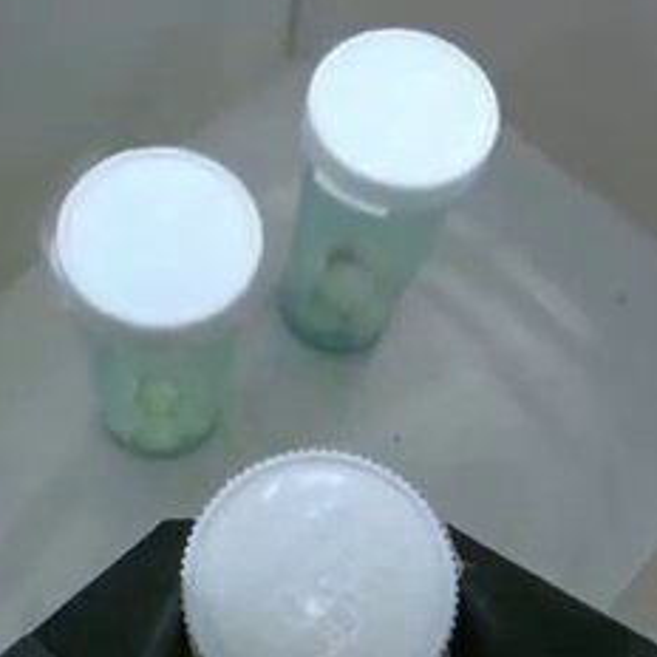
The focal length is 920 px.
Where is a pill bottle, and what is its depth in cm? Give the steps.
Pixel: (315, 593)
Opposite edges: (181, 586), (456, 597)
Apparent size = √((456 - 181)² + (597 - 586)²) = 275 px
Real size ≈ 2.6 cm
Distance from the camera = focal length × real size / apparent size = 920 × 2.6 / 275 = 8.7 cm
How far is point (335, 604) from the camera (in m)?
0.087
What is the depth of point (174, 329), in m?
0.119
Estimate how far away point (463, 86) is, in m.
0.130
